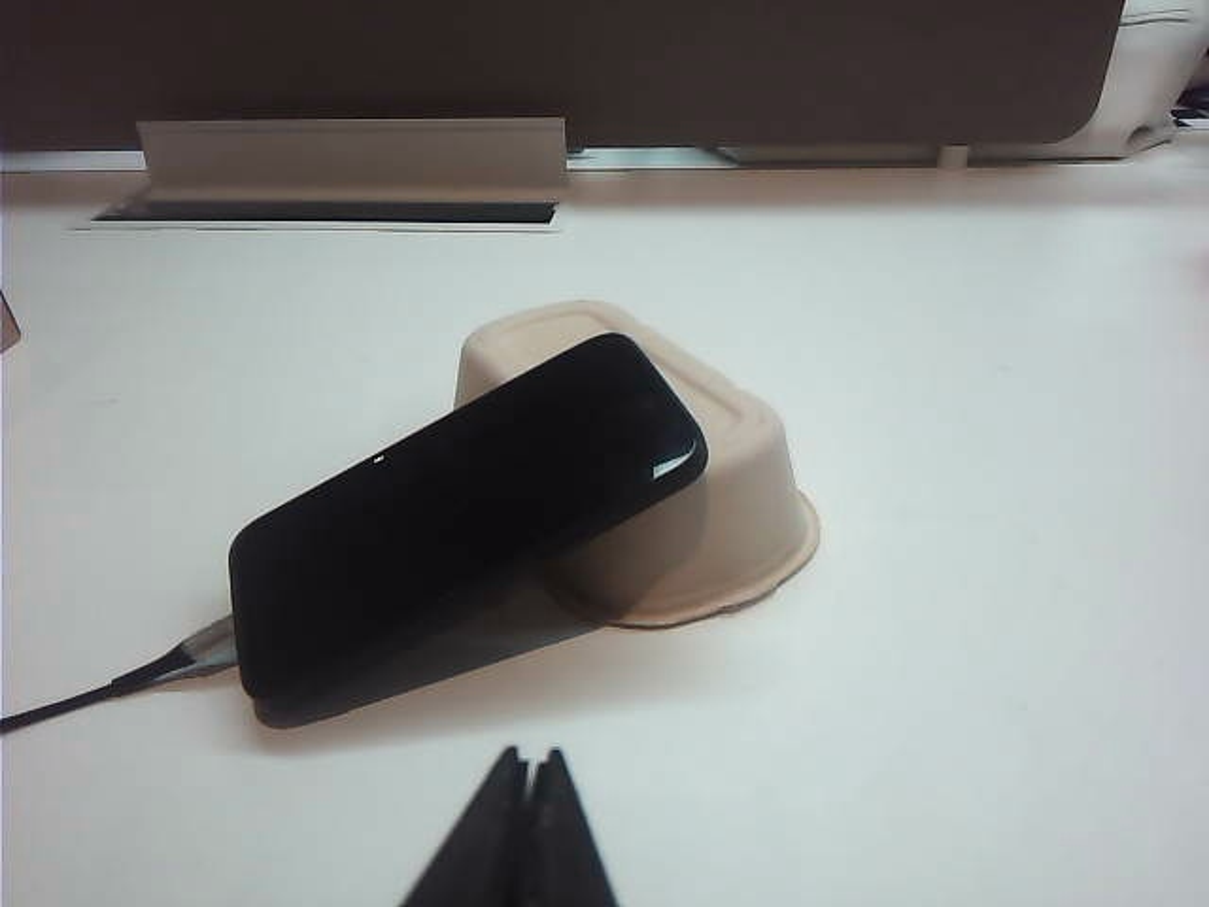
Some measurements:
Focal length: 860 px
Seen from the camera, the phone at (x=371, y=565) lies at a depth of 0.276 m.
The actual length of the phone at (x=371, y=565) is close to 0.162 m.
